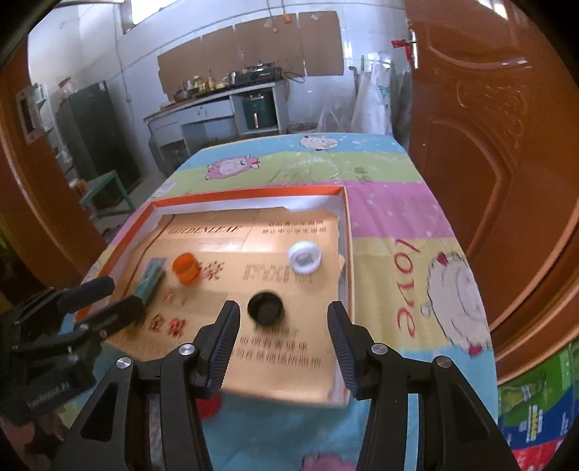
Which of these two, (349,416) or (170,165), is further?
(170,165)

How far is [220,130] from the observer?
1756 mm

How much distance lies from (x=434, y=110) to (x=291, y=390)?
0.875 metres

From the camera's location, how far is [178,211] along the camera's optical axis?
32.0cm

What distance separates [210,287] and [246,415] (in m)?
0.127

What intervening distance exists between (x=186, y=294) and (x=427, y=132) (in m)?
0.908

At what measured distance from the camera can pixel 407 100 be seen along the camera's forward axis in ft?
3.494

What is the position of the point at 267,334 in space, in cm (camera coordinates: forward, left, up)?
(17.4, 1.4, -7.1)

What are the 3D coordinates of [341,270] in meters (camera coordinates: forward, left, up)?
(0.199, -0.051, -0.021)

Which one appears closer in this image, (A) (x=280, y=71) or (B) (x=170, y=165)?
(A) (x=280, y=71)

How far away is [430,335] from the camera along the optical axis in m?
0.149

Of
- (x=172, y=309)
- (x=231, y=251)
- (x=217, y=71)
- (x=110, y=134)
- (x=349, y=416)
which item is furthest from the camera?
(x=110, y=134)

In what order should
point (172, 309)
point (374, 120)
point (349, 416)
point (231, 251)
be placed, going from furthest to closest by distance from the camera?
point (374, 120)
point (231, 251)
point (172, 309)
point (349, 416)

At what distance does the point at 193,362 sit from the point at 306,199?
234 mm

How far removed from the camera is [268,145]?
0.487 meters

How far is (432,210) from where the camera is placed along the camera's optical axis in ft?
0.843

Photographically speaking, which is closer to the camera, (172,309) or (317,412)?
(317,412)

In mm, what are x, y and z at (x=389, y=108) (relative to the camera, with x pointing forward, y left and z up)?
(1056, -629, 849)

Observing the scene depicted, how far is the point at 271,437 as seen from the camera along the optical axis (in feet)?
0.377

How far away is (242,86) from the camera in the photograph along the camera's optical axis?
124.9 centimetres

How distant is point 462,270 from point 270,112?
5.511ft

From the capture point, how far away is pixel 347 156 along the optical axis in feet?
1.286

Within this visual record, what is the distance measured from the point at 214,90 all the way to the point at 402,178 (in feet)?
5.290
